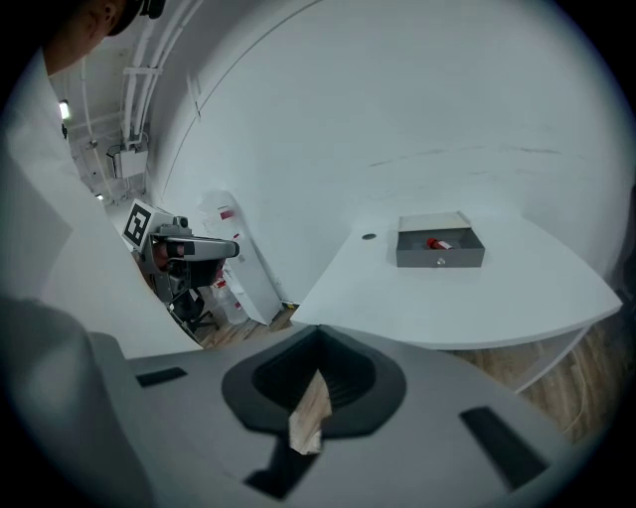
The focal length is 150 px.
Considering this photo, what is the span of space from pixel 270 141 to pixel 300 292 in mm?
1111

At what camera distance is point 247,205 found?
103.6cm

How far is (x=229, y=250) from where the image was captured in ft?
0.658

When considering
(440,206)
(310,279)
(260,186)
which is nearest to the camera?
(440,206)

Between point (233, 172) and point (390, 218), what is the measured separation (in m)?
1.106

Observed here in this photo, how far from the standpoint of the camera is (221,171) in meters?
0.995

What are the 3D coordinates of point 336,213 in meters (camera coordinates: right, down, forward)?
(0.094, -0.206, 0.777)

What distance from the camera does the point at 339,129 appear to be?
0.565m

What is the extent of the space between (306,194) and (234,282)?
0.900 meters

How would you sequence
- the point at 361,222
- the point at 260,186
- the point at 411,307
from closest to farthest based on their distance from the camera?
the point at 411,307
the point at 361,222
the point at 260,186

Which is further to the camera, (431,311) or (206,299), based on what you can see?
(206,299)

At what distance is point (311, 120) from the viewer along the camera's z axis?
0.587 m

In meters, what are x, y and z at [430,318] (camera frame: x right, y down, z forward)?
(0.208, 0.123, 0.227)

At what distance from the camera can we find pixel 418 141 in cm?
45.3

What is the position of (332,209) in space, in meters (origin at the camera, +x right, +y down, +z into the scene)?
(0.073, -0.228, 0.776)

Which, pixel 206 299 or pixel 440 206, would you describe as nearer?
pixel 440 206

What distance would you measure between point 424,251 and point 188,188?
2.198 m

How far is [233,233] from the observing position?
3.630 ft

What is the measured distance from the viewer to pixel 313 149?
65.8 cm

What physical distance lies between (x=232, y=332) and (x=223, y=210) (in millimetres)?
1200

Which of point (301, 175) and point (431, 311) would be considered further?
point (301, 175)

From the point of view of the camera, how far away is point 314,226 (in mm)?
875

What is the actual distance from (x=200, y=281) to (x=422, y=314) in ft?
1.351
